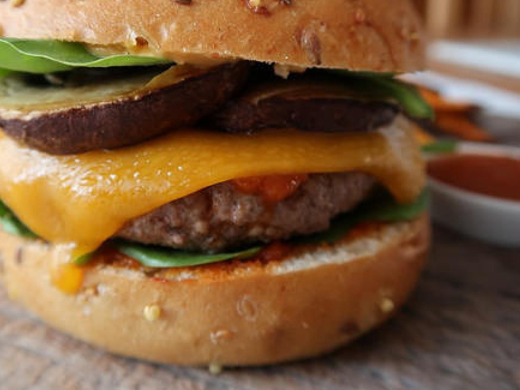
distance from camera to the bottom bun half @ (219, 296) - 7.5in
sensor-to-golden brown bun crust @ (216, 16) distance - 7.1in
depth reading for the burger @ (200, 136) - 7.6in
